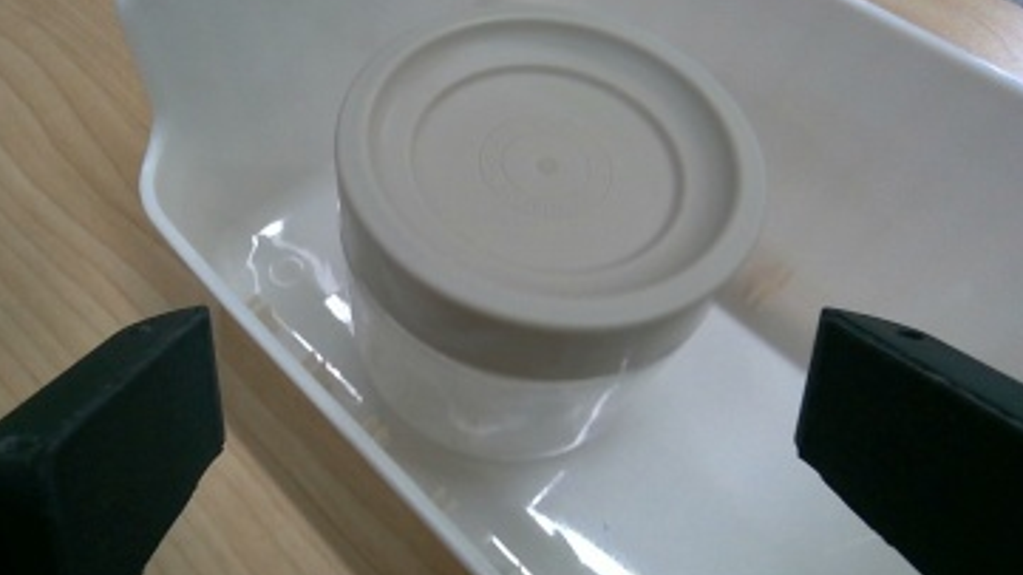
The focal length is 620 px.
* **the round lid est. width:** 8 cm
